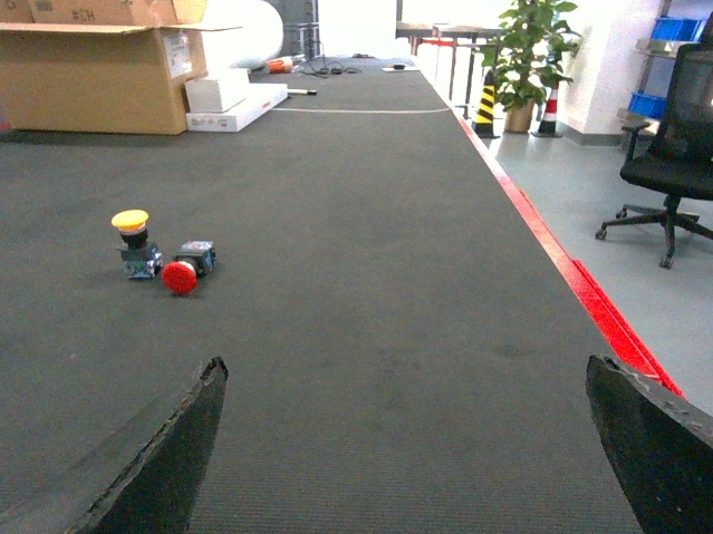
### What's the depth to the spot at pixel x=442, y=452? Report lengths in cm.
About 33.5 cm from the camera.

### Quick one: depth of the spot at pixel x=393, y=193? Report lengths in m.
That's 0.827 m.

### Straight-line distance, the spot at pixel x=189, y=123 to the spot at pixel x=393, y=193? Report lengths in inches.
It's about 26.4 in.

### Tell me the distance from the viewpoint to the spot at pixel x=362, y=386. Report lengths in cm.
Somewhere near 39.2 cm.

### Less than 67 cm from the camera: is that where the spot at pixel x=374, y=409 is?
yes

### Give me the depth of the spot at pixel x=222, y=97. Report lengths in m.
The spot at pixel x=222, y=97 sits about 1.175 m away.

